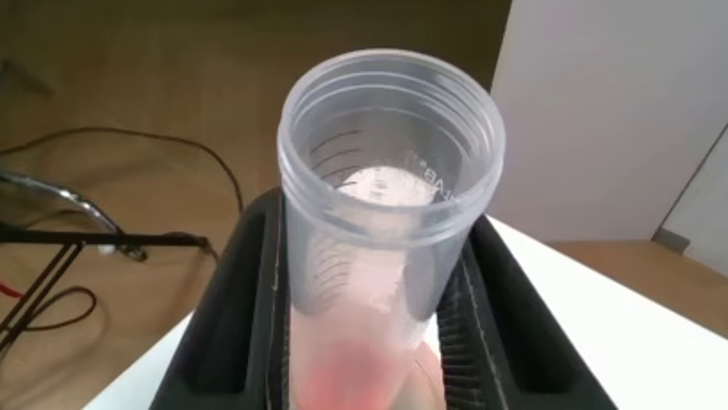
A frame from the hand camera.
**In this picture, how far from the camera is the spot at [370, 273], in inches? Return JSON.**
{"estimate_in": 4}

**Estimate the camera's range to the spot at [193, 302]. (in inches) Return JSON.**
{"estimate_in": 45}

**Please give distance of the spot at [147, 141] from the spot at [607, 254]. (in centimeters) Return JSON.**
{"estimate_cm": 112}

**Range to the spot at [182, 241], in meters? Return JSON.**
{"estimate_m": 1.17}

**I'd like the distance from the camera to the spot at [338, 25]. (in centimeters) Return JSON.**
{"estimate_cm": 185}

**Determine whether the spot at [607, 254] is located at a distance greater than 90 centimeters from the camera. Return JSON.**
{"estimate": true}

